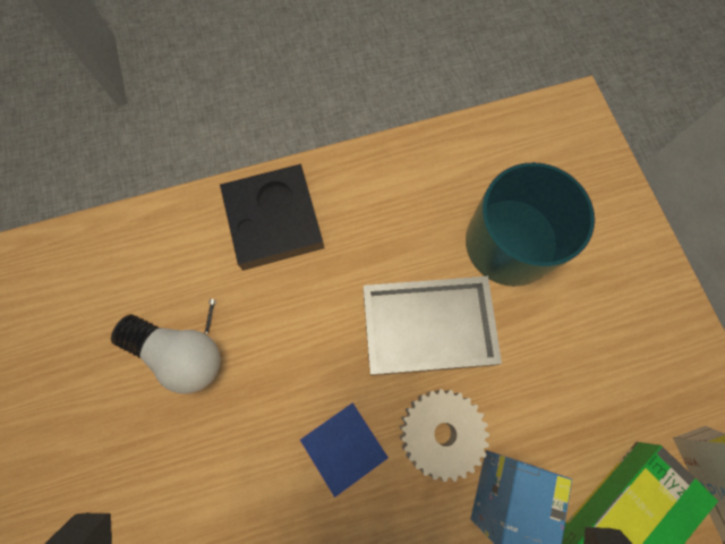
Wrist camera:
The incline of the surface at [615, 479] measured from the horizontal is 90°.
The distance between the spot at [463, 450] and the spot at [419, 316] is 10.0 centimeters.
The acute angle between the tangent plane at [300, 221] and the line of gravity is 90°.
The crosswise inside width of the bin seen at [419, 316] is 5.6 centimeters.
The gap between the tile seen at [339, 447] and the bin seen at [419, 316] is 2.3 centimeters.
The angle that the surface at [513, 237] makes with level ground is 0°.
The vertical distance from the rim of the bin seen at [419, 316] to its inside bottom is 1.7 centimeters.
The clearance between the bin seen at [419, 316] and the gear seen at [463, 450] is 1.4 centimeters.
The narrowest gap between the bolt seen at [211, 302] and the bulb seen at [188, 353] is 0.7 centimeters.
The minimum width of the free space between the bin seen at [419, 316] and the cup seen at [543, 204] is 0.6 centimeters.
